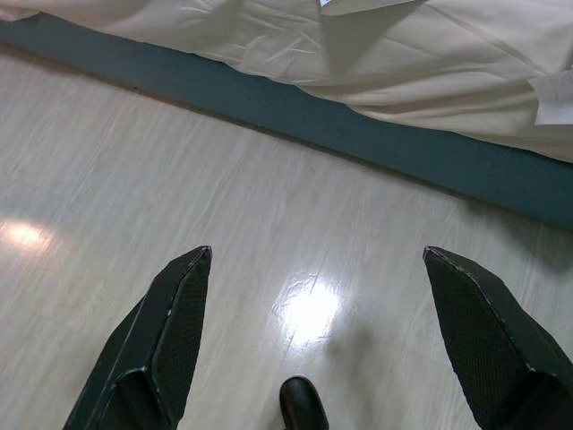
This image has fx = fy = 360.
range to pixel column 511, row 310 (mm) = 77
distance from camera to pixel column 363, row 281 (mm) = 719
pixel column 350, row 292 camera depth (mm) = 713
distance from camera to pixel column 400, row 105 (mm) = 490
